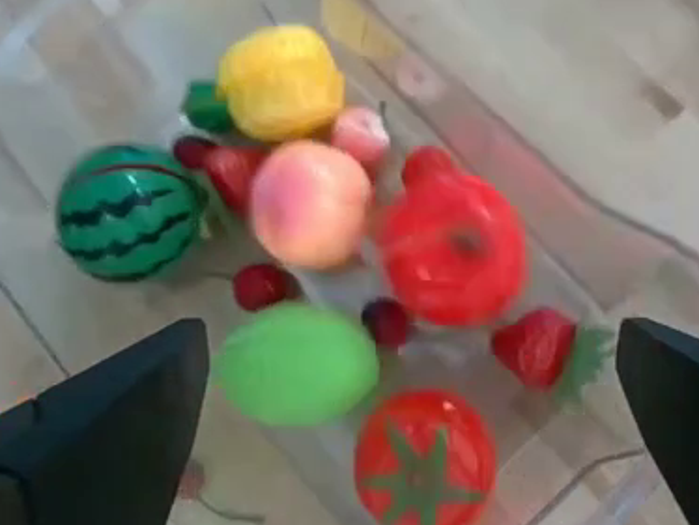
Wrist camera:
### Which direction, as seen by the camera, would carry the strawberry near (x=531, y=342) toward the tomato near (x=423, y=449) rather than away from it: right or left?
Left

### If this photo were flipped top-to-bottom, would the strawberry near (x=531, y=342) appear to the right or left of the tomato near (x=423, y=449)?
Right

